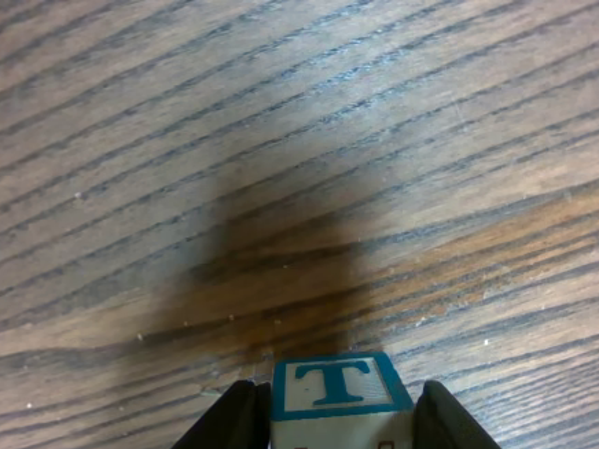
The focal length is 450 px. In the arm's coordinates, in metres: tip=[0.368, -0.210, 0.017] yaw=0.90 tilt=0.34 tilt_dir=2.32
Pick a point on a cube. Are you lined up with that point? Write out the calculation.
Cube: pixel (342, 409)
Going straight down, the gripper lands at: (323, 405)
Error right in the image ~ 0.004 m
Error up in the image ~ 0.000 m
Image right, in the arm's axes = (cos(yaw), sin(yaw)) = (cos(0.90), sin(0.90)) = (0.622, 0.783)
Image up, in the arm's axes = (-sin(yaw), cos(yaw)) = (-0.783, 0.622)
Move = error right * image right + error up * image up = 0.004 * (0.622, 0.783) + 0.000 * (-0.783, 0.622) = (0.002, 0.003) m
Goal = tip + move = (0.368, -0.210) + (0.002, 0.003) = (0.370, -0.207) m
Length of the move = sqrt(0.002**2 + 0.003**2) = 0.004 m
Lined up (within 0.02 m)? 0.004 < 0.02, so yes
